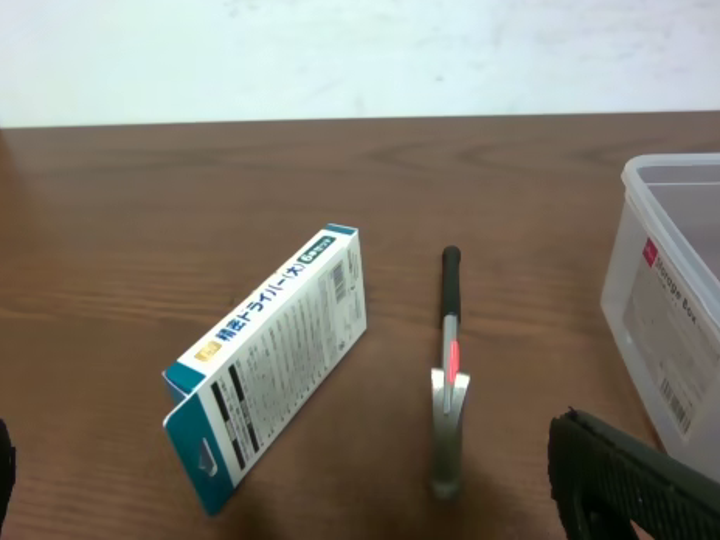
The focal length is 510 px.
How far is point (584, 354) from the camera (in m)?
0.298
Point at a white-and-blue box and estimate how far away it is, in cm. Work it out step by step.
Location: (270, 359)
Edges: (178, 458), (358, 236)
Apparent span = sqrt((358 - 178)^2 + (458 - 236)^2) = 286 px
Actual span: about 14.6 cm
Distance from the camera = focal length * actual span / apparent span = 510 * 14.6 / 286 = 26.0 cm
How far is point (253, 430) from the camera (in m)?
0.248
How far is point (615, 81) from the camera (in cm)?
53.3
